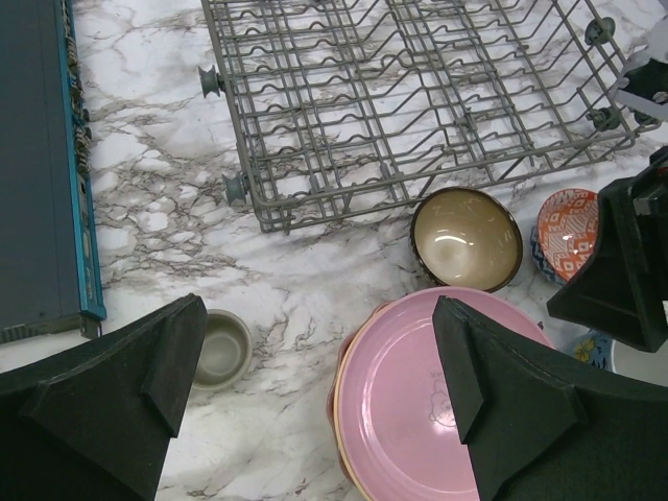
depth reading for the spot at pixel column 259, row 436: 37 cm
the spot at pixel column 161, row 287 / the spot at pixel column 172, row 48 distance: 30 cm
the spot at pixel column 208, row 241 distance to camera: 42 cm
